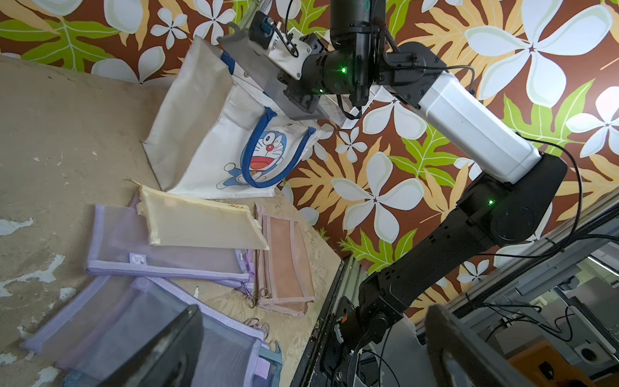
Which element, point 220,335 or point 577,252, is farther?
point 577,252

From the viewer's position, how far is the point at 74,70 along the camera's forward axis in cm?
49.7

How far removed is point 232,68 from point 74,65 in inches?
15.52

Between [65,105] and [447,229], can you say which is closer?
[447,229]

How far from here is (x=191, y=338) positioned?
0.292 ft

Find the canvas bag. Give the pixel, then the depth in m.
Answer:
(205, 140), 0.407 m

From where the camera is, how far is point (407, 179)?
687mm

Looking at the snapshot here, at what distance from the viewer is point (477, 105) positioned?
0.30 m

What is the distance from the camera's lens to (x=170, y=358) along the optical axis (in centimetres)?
7.7

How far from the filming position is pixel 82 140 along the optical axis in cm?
40.5

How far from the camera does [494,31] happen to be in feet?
1.81

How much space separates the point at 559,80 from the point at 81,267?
0.94 m

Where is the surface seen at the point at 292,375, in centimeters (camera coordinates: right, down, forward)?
(-2.7, 26.8, 38.5)

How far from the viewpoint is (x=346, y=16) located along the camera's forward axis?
0.928ft

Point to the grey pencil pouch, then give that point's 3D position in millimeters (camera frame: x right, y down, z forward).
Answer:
(182, 332), at (-42, 44, 83)

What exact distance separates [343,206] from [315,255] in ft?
0.64

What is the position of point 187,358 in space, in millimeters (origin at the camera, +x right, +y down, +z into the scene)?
(-43, 54, 87)

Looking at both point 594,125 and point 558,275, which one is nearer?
point 594,125

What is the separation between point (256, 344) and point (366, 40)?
41.4 centimetres
